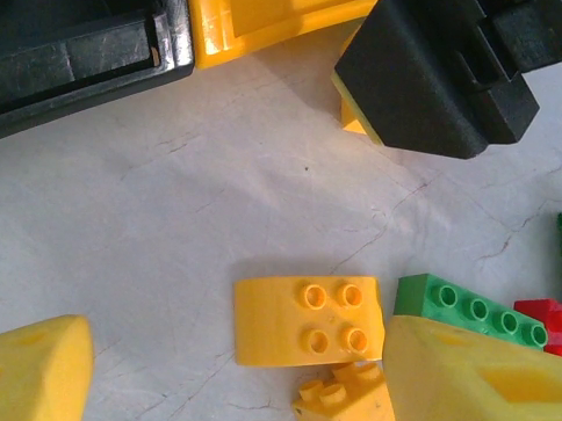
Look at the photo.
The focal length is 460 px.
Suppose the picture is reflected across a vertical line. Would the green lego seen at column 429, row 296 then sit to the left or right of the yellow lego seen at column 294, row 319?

left

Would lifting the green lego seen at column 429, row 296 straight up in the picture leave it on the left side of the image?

no

